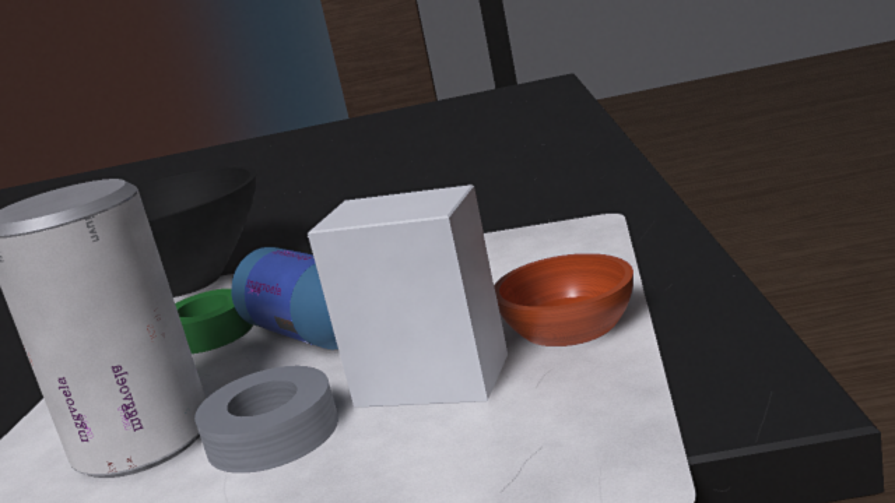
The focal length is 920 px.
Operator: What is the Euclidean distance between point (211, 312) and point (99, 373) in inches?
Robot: 6
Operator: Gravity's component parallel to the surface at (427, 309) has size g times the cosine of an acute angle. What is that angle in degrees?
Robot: 0
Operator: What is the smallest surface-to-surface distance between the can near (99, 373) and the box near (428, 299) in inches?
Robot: 3
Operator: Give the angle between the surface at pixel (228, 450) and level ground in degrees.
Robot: 90
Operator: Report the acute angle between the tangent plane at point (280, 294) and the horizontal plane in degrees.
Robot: 59
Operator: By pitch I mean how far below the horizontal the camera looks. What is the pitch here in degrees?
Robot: 19
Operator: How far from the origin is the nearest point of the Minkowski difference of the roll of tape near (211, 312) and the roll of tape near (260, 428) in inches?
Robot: 4
